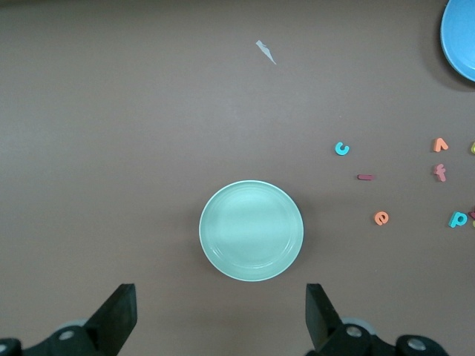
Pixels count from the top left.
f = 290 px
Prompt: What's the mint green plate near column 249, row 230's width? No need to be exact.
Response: 20 centimetres.

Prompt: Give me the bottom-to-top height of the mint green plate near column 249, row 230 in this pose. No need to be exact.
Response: 2 centimetres.

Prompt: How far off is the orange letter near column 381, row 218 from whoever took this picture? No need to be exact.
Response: 55 centimetres.

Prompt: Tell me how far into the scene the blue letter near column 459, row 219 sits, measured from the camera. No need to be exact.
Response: 55 centimetres.

